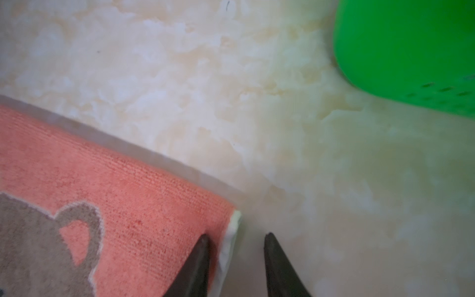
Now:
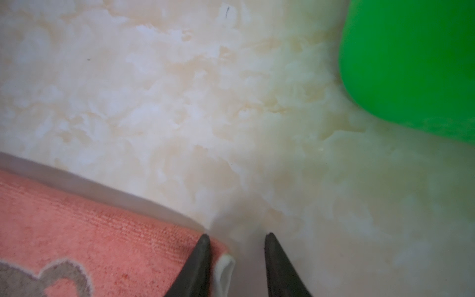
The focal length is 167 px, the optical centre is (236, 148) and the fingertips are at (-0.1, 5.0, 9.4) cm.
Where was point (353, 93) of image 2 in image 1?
[349, 75]
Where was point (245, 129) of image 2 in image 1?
[246, 110]
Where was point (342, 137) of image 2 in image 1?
[339, 116]
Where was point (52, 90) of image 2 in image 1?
[63, 81]
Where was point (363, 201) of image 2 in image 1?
[362, 177]
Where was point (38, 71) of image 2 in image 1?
[51, 64]
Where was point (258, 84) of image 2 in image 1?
[258, 69]
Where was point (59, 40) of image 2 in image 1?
[71, 35]
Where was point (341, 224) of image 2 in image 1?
[341, 200]
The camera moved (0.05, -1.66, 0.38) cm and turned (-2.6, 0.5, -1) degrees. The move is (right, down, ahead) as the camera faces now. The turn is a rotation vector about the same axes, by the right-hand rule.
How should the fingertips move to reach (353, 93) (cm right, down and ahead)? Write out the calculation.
In image 1: (349, 75)
Lens distortion: small
Without the rotation = (349, 75) rotated by (2.6, -0.5, 1) degrees = (351, 68)
Disparity in y = 68 - 93 = -25 px
Pixels from centre = 68 - 148 = -80 px
Depth = (focal length * move down - pixels from centre * move ahead) / disparity = (167 * (-1.66) - (-80) * 0.38) / (-25) = (-277.22 - (-30.4)) / (-25) = -246.82 / (-25) = 9.9 cm
Right of the camera ~ 7.0 cm
Down from the camera ~ -3.0 cm
Offset = (right, down, depth) - fingertips = (7.0, -3.0, 9.9) - (-0.1, 5.0, 9.4) = (7.1, -8.0, 0.5) cm
Would the fingertips close on that exact spot? no
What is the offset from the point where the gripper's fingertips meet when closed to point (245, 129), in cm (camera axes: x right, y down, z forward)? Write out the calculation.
In image 1: (246, 110)
Lens distortion: small
Without the rotation = (246, 110) rotated by (2.6, -0.5, 1) degrees = (245, 102)
Disparity in y = 102 - 129 = -27 px
Pixels from centre = 102 - 148 = -46 px
Depth = (focal length * move down - pixels from centre * move ahead) / disparity = (167 * (-1.66) - (-46) * 0.38) / (-27) = (-277.22 - (-17.48)) / (-27) = -259.74 / (-27) = 9.6 cm
Right of the camera = (x - centre x) * depth / focal length = (245 - 236) * 9.6 / 167 = 0.5 cm
Down from the camera = (y - centre y) * depth / focal length = (129 - 148) * 9.6 / 167 = -1.1 cm
Offset = (right, down, depth) - fingertips = (0.5, -1.1, 9.6) - (-0.1, 5.0, 9.4) = (0.6, -6.1, 0.2) cm
Would the fingertips close on that exact spot? no
